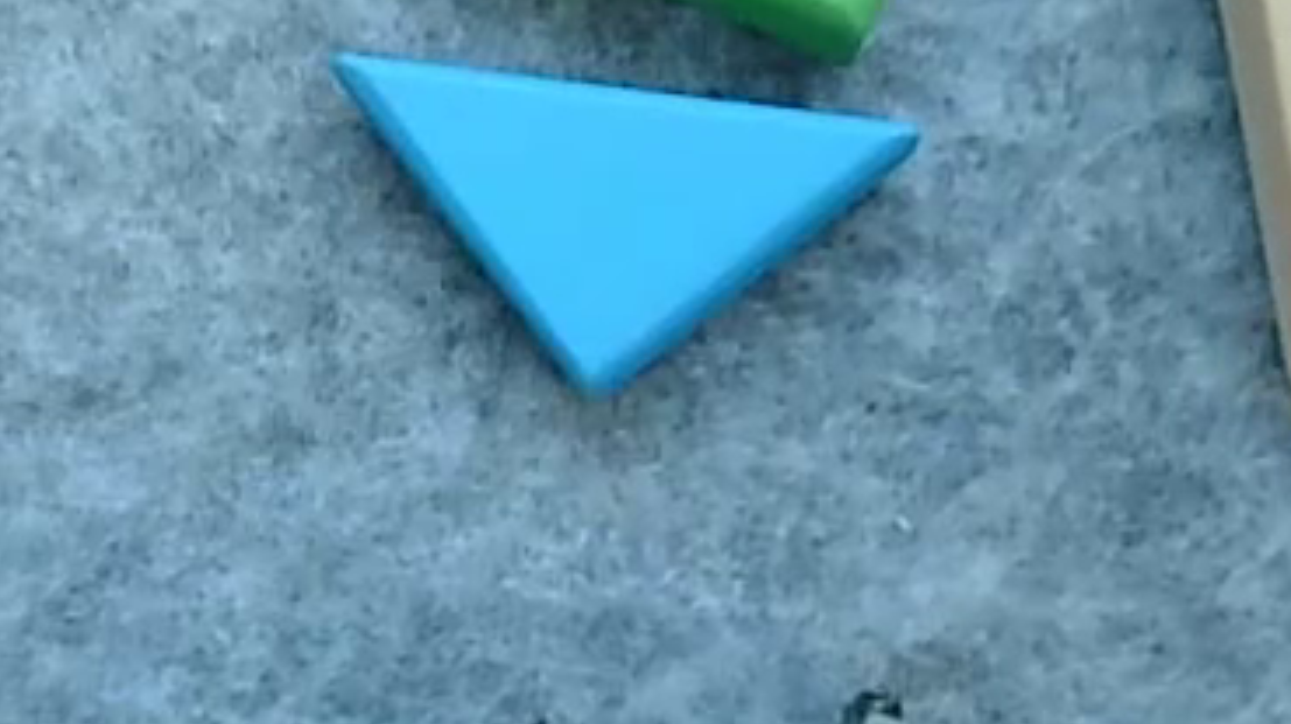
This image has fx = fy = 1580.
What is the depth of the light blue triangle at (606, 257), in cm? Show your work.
Real size ≈ 2.4 cm
Opposite edges: (591, 393), (627, 84)
Size in the image = √((627 − 591)² + (393 − 84)²) = 311 px
Depth = focal length × real size / size in the image = 1580 × 2.4 / 311 = 12.2 cm
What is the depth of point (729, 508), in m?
0.128
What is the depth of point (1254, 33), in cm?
12.4
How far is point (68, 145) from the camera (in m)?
0.130
